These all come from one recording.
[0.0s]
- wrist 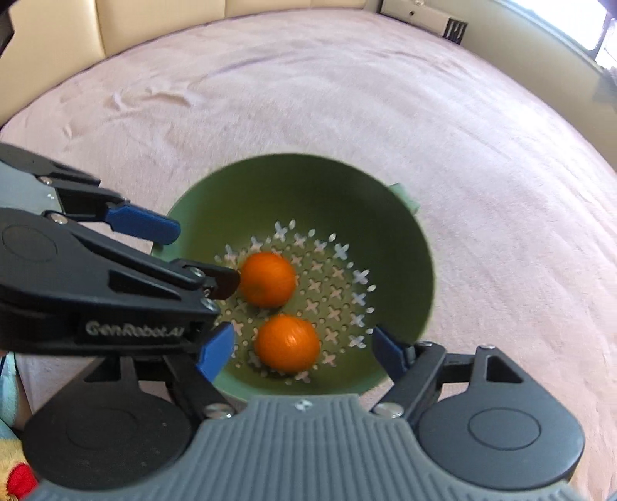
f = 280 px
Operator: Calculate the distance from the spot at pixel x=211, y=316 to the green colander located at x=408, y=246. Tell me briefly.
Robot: Just about 163 millimetres.
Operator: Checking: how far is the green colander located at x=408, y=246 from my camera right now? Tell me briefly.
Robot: 207 millimetres or so.
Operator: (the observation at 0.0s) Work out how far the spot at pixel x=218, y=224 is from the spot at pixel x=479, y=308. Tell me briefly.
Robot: Straight line: 266 millimetres.
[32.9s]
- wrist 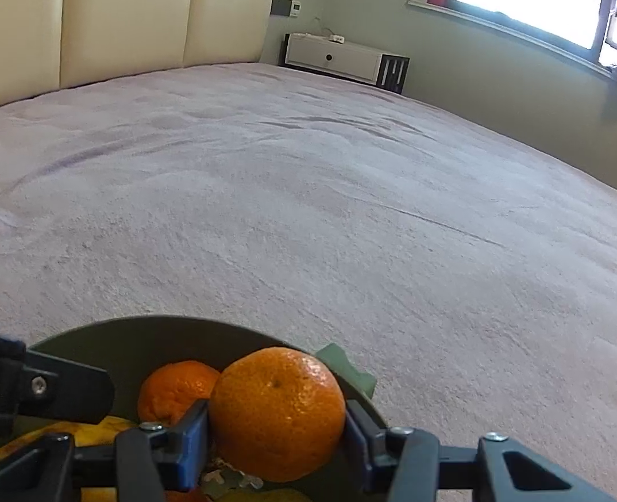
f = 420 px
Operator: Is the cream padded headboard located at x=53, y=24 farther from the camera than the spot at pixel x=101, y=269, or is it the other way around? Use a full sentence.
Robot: The cream padded headboard located at x=53, y=24 is the more distant one.
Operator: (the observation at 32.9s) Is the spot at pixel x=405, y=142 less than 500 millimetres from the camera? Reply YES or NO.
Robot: NO.
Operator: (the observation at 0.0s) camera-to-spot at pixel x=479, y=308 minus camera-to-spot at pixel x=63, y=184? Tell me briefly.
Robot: That's about 161 millimetres.
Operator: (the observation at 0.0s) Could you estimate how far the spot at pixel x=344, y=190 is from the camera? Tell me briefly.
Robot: Approximately 239 millimetres.
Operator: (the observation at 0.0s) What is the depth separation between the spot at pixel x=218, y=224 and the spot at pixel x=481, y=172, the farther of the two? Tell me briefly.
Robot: The gap is 142 millimetres.
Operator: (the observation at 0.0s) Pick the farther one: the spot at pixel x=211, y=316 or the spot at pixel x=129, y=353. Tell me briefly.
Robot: The spot at pixel x=211, y=316, by depth.
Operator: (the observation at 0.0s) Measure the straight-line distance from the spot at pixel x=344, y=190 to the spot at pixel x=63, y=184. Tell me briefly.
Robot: About 205 millimetres apart.
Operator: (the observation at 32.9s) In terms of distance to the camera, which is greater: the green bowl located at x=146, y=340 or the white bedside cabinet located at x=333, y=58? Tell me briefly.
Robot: The white bedside cabinet, I'd say.
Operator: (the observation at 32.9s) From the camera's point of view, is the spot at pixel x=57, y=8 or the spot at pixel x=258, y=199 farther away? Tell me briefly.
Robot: That's the spot at pixel x=57, y=8.
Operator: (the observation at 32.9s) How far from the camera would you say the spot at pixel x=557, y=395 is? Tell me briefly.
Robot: Roughly 289 millimetres.
